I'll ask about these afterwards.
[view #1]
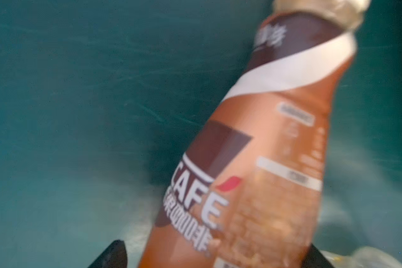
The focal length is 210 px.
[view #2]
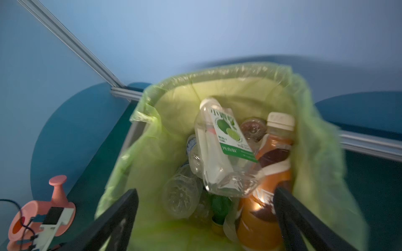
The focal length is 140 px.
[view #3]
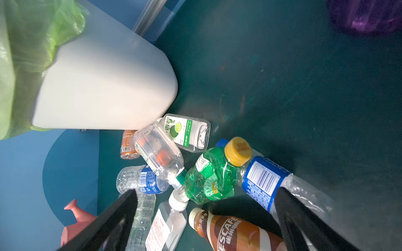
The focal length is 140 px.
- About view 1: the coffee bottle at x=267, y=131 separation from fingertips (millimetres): 57
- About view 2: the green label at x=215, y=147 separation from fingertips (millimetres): 90
